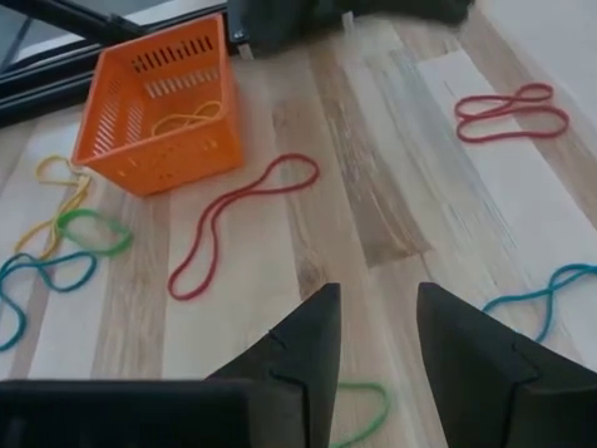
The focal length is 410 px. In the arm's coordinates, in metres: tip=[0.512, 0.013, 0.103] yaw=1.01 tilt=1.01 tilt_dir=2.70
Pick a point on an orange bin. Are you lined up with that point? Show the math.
Orange bin: at (162, 74)
Where the gripper would land if it went straight down: (406, 405)
Gap right in the picture ≈ -0.198 m
Gap up in the picture ≈ 0.290 m
Picture right, in the arm's axes = (cos(yaw), sin(yaw)) = (cos(1.01), sin(1.01)) = (0.532, 0.847)
Picture up, in the arm's axes = (-sin(yaw), cos(yaw)) = (-0.847, 0.532)
Move = gap right · picture right + gap up · picture up = -0.198 · (0.532, 0.847) + 0.290 · (-0.847, 0.532) = (-0.351, -0.013) m
New position = tip + move = (0.512, 0.013) + (-0.351, -0.013) = (0.161, 0.000) m
Length of the move = √((-0.351)² + (-0.013)²) = 0.351 m
Lined up (within 0.02 m)? 0.351 ≥ 0.02, so no
